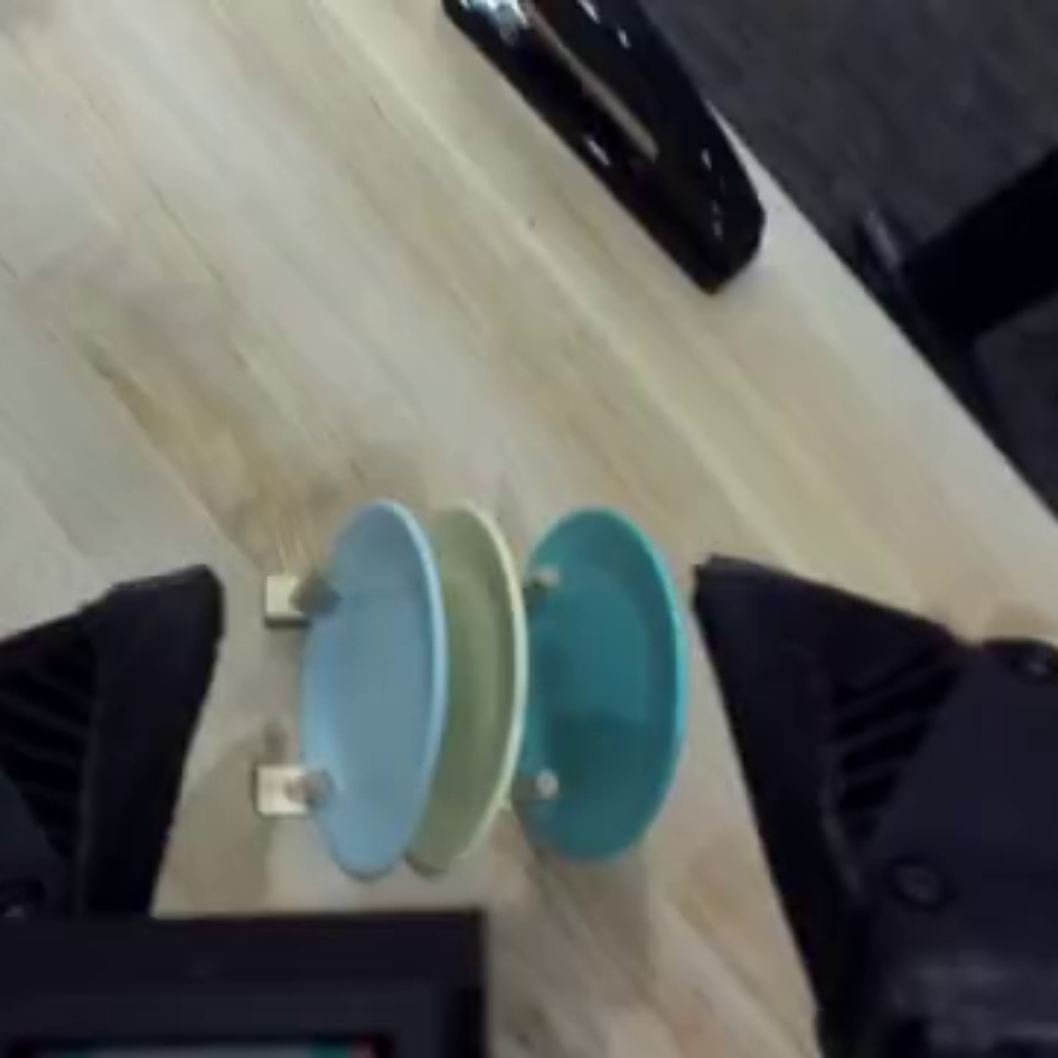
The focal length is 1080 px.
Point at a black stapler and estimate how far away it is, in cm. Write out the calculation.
Location: (612, 124)
Endpoints: (573, 152), (677, 56)
Size in the image = sqrt((677 - 573)^2 + (152 - 56)^2) = 142 px
Real size: about 6.0 cm
Depth = focal length * real size / size in the image = 1080 * 6.0 / 142 = 45.6 cm
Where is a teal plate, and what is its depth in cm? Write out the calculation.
Location: (603, 677)
Endpoints: (597, 860), (612, 511)
Size in the image = sqrt((612 - 597)^2 + (860 - 511)^2) = 349 px
Real size: about 11.0 cm
Depth = focal length * real size / size in the image = 1080 * 11.0 / 349 = 34.0 cm
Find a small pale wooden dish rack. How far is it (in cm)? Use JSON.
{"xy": [283, 792], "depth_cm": 37.7}
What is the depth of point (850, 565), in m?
0.480
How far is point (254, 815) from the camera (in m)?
0.385
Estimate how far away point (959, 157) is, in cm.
169.7
